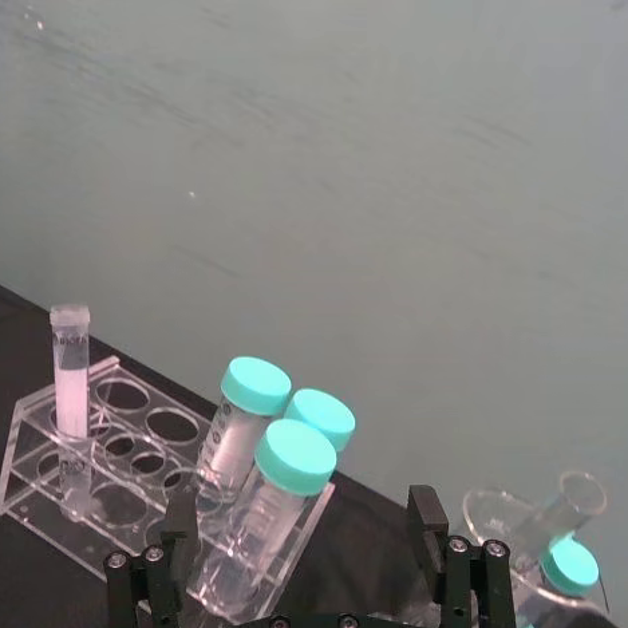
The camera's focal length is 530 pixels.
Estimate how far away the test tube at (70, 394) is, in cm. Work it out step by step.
Real size: about 10.7 cm
Edges: (69, 304), (73, 520)
Size in pixels = sqrt((73 - 69)^2 + (520 - 304)^2) = 216 px
Distance = focal length * real size / size in pixels = 530 * 10.7 / 216 = 26.3 cm
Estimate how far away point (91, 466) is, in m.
0.264
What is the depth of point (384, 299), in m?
0.732
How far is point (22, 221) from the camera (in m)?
0.889
